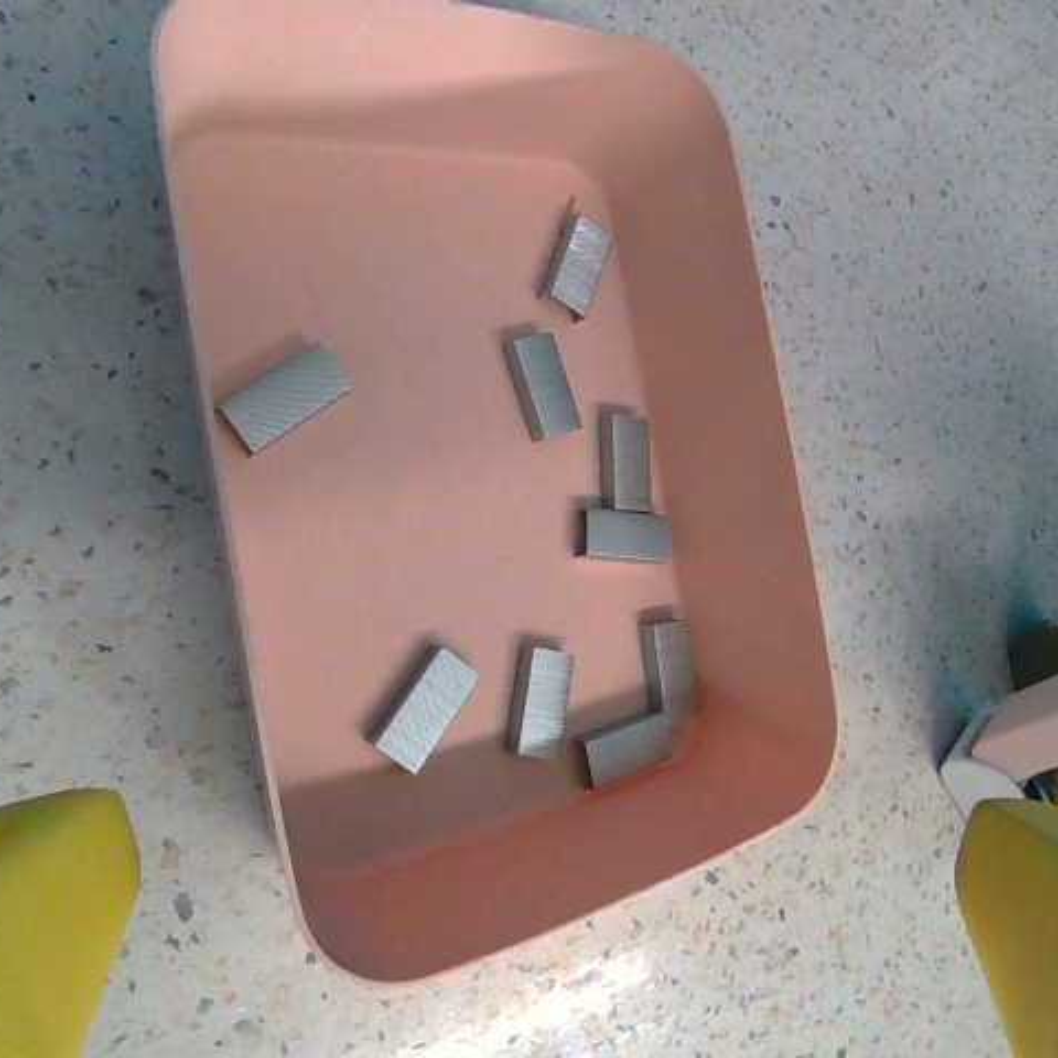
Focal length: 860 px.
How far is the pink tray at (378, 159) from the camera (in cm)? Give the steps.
Real size ~ 12.9 cm
Edge pixels: (221, 502), (781, 404)
Size in the image = sqrt((781 - 221)**2 + (502 - 404)**2) = 569 px
Depth = focal length * real size / size in the image = 860 * 12.9 / 569 = 19.5 cm
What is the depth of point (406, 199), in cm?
20.6
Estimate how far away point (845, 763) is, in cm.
26.3
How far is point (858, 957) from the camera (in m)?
0.257
